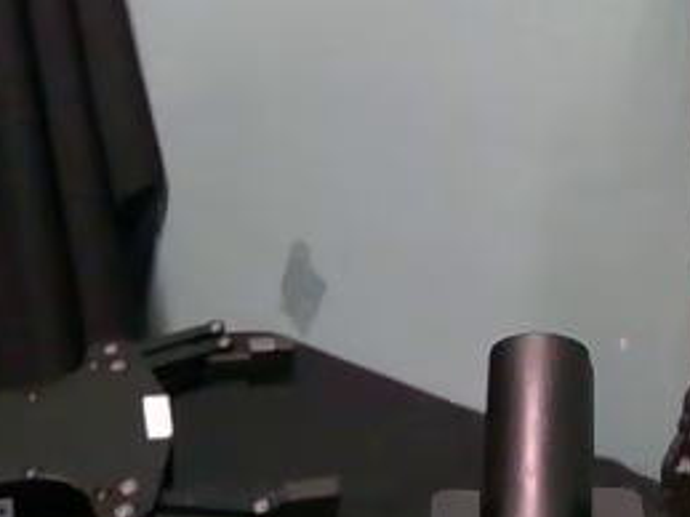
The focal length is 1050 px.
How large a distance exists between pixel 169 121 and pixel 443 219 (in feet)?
1.234

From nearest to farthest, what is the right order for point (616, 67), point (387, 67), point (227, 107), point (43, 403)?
point (43, 403) → point (616, 67) → point (387, 67) → point (227, 107)

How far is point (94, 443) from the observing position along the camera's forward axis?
0.355m

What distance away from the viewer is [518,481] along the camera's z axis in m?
0.156

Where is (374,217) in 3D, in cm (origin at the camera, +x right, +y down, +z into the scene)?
(2.2, -2.9, 73.5)

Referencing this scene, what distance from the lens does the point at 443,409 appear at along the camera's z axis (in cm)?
68.2

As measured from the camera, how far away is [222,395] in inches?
29.68

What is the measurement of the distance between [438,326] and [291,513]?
36.9cm

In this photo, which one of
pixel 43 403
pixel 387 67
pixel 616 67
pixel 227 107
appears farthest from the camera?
pixel 227 107

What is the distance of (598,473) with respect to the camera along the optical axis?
1.860 feet

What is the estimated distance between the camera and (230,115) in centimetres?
86.8

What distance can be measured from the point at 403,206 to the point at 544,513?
0.555 meters

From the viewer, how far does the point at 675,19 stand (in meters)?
0.488

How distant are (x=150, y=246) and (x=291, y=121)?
11.99 inches

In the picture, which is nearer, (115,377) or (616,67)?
(115,377)

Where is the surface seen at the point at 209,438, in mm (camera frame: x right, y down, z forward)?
(-83, 112, 684)

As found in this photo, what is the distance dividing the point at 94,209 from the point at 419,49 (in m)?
0.417

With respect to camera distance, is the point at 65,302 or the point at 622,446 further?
the point at 65,302

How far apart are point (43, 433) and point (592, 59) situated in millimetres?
330

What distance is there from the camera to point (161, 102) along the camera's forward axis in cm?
96.7

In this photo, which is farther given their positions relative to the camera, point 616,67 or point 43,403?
point 616,67

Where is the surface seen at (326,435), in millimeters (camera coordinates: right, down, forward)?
(-10, 109, 663)

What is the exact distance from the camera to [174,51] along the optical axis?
3.042 feet
